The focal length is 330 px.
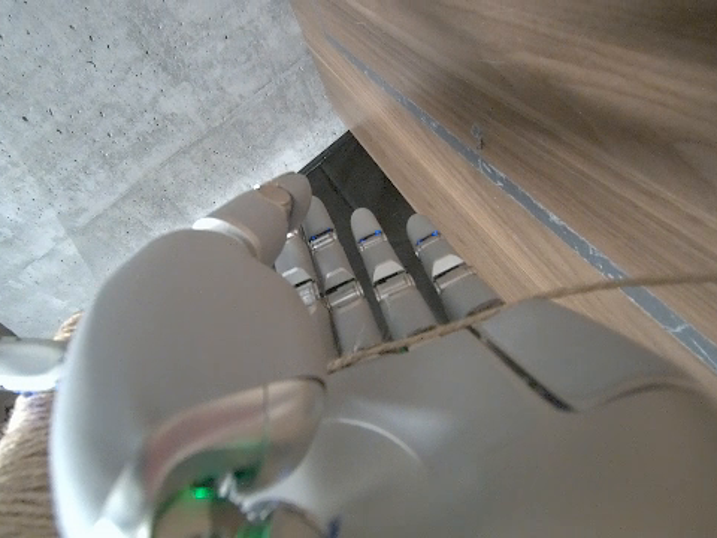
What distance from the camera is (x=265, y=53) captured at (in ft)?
2.475

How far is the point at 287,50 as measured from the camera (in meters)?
0.773

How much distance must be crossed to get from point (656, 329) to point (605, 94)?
0.143 metres

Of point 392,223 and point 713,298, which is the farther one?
point 392,223

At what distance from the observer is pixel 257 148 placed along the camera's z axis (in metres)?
0.888

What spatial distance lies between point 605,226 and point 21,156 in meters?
1.008

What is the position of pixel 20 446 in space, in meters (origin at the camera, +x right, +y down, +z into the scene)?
(-0.111, 0.053, 0.096)

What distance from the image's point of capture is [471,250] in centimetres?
48.1

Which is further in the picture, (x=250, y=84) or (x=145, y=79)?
(x=250, y=84)

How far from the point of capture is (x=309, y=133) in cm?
92.8

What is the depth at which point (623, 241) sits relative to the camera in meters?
0.215

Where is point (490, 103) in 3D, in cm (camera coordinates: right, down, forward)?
(9.6, -11.3, 26.2)

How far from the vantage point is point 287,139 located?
35.82 inches

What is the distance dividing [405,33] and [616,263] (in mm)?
252

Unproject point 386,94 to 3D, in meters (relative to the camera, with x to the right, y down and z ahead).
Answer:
(0.035, -0.218, 0.465)

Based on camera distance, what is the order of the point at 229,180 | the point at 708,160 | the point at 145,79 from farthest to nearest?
1. the point at 229,180
2. the point at 145,79
3. the point at 708,160

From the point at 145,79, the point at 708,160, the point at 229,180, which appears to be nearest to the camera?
the point at 708,160

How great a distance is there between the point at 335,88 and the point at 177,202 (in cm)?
50.8

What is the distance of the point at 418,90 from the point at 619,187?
227 mm

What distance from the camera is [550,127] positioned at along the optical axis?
220mm

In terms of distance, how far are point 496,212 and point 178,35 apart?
714 mm

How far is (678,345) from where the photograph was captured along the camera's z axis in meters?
0.220

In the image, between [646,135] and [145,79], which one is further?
[145,79]
